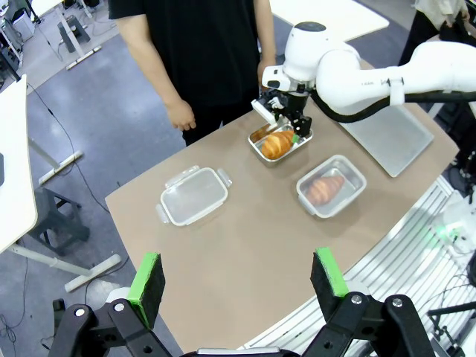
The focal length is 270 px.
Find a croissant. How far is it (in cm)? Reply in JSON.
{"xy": [278, 143], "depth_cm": 80.2}
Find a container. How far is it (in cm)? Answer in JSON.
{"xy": [338, 165], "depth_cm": 77.9}
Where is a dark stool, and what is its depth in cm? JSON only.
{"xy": [52, 219], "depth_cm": 138.3}
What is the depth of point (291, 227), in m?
0.735
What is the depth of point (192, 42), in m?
0.685
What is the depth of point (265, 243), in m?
0.719
